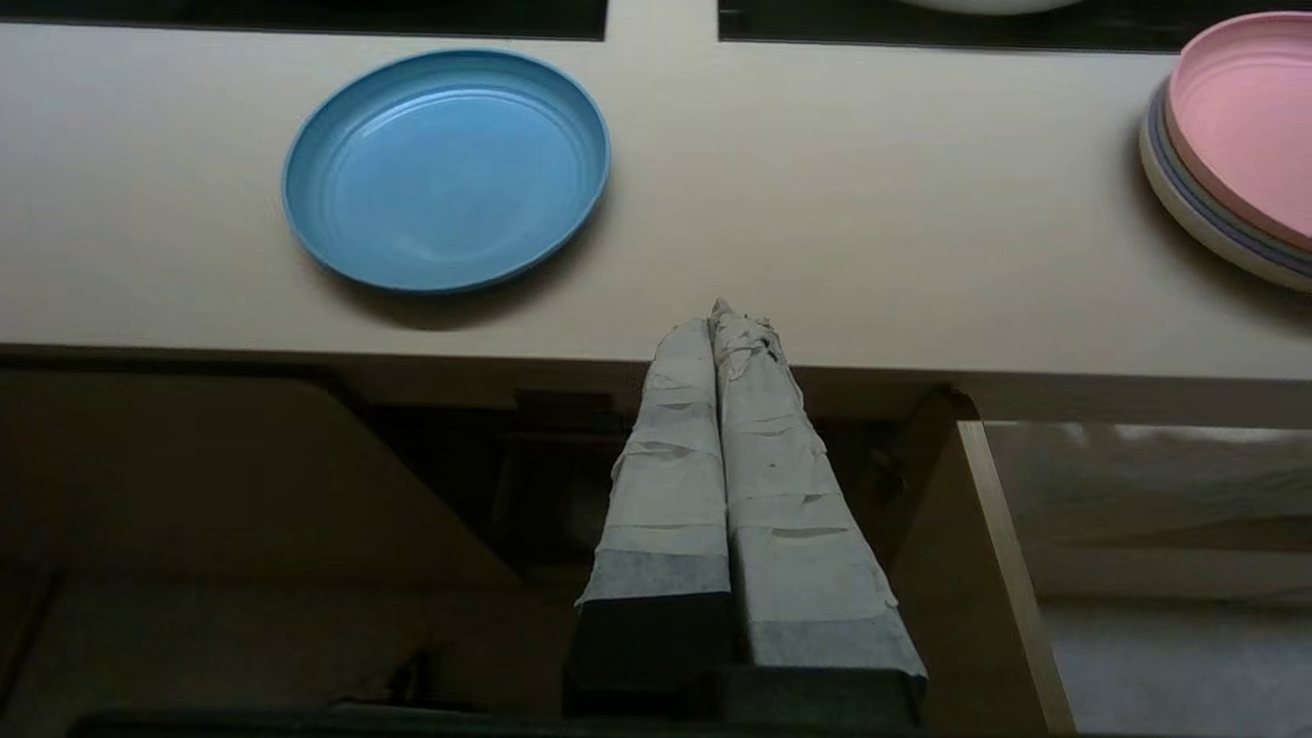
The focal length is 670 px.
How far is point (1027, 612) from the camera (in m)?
0.368
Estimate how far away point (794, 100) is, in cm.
46.9
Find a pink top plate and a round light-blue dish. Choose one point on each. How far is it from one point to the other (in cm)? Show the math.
Pink top plate: pixel (1239, 132), depth ≈ 42.9 cm
Round light-blue dish: pixel (445, 170), depth ≈ 43.6 cm
Offset in the image plane ≈ 52.0 cm
Depth offset = 43.6 − 42.9 = 0.7 cm
Distance = √(offset in the image plane² + depth offset²) = √(52.0² + 0.7²) = 52.0 cm
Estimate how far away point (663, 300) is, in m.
0.393
